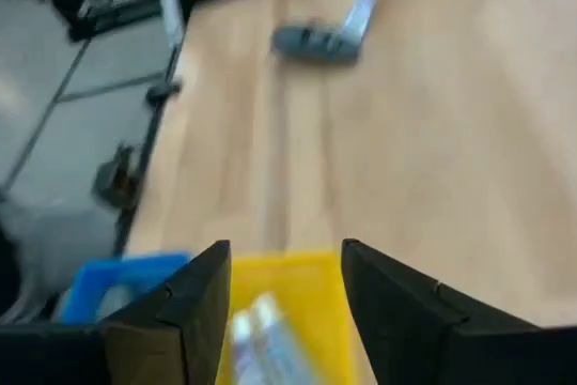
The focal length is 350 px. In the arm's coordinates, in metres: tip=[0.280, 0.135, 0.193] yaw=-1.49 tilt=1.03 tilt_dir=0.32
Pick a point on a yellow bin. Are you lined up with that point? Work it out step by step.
Yellow bin: at (300, 276)
Going straight down, the gripper lands at: (359, 363)
Error right in the picture ≈ -0.031 m
Error up in the picture ≈ 0.059 m
Picture right, in the arm's axes = (cos(yaw), sin(yaw)) = (cos(-1.49), sin(-1.49)) = (0.081, -0.997)
Picture up, in the arm's axes = (-sin(yaw), cos(yaw)) = (0.997, 0.081)
Move = error right × picture right + error up × picture up = -0.031 × (0.081, -0.997) + 0.059 × (0.997, 0.081) = (0.056, 0.036) m
New position = tip + move = (0.280, 0.135) + (0.056, 0.036) = (0.336, 0.171) m
Distance to move = √(0.056² + 0.036²) = 0.067 m
Lined up (within 0.02 m)? 0.067 ≥ 0.02, so no
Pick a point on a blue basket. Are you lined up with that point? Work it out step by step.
Blue basket: at (139, 273)
Going straight down, the gripper lands at: (359, 363)
Error right in the picture ≈ -0.173 m
Error up in the picture ≈ 0.074 m
Picture right, in the arm's axes = (cos(yaw), sin(yaw)) = (cos(-1.49), sin(-1.49)) = (0.081, -0.997)
Picture up, in the arm's axes = (-sin(yaw), cos(yaw)) = (0.997, 0.081)
Move = error right × picture right + error up × picture up = -0.173 × (0.081, -0.997) + 0.074 × (0.997, 0.081) = (0.060, 0.178) m
New position = tip + move = (0.280, 0.135) + (0.060, 0.178) = (0.340, 0.313) m
Distance to move = √(0.060² + 0.178²) = 0.188 m
Lined up (within 0.02 m)? 0.188 ≥ 0.02, so no
